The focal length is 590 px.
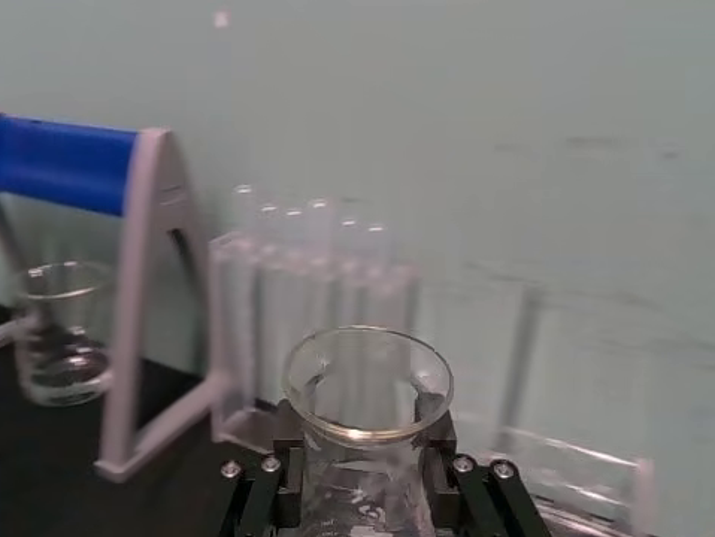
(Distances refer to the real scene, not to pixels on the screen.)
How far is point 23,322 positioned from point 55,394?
0.249ft

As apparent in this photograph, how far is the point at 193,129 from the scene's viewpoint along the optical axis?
20.82 inches

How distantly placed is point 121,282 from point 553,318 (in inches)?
12.82

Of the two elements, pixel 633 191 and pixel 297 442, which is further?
pixel 633 191

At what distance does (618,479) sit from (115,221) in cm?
52.3

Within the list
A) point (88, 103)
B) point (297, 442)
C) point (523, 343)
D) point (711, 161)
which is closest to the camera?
point (297, 442)

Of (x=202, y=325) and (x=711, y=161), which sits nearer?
(x=711, y=161)

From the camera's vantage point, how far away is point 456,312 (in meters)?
0.469

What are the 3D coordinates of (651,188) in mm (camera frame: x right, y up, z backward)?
(188, 52, -380)

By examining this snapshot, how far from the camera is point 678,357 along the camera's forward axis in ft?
1.334

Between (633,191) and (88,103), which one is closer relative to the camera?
(633,191)

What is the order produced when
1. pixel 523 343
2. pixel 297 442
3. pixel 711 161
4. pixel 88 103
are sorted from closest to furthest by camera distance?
pixel 297 442
pixel 711 161
pixel 523 343
pixel 88 103

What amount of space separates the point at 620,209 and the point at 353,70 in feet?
0.706

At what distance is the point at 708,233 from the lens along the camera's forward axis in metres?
0.374

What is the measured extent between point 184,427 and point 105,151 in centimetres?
25.1

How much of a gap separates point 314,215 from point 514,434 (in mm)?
230

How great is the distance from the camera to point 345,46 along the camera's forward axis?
43.9 centimetres

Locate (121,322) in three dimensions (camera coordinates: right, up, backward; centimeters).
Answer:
(-18.3, -4.2, -45.1)

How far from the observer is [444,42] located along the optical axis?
0.406 m

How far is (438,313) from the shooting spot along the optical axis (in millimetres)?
476

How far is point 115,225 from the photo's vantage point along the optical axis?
0.619m

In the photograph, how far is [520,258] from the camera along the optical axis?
17.02 inches

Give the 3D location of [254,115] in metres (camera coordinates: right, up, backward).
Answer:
(-0.088, 0.132, -0.495)
